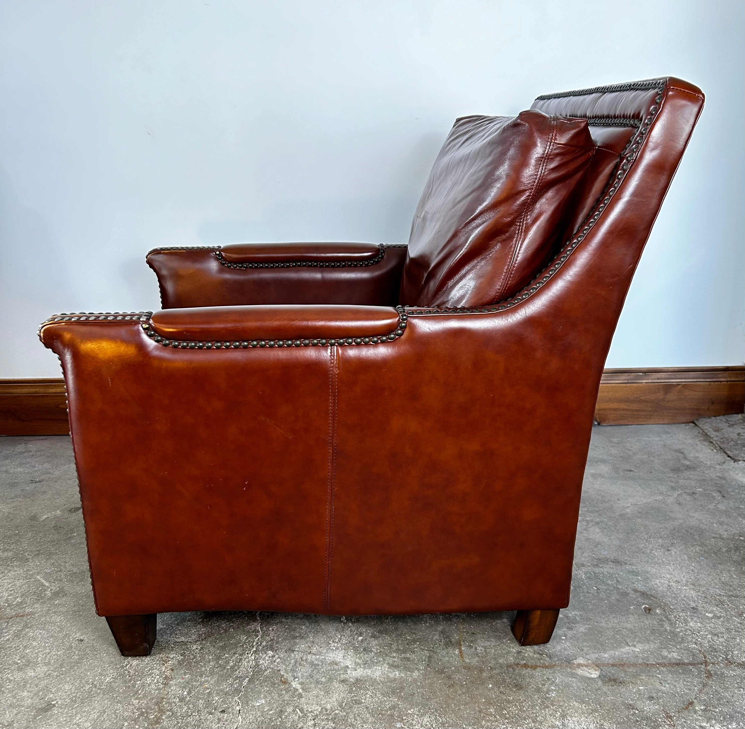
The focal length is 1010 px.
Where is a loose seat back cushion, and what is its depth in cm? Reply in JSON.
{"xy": [493, 208], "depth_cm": 167.5}
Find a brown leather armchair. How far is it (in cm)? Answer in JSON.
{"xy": [375, 387], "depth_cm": 159.3}
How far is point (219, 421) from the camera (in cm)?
160.0
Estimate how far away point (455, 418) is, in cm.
162.5
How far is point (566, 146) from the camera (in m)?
1.625
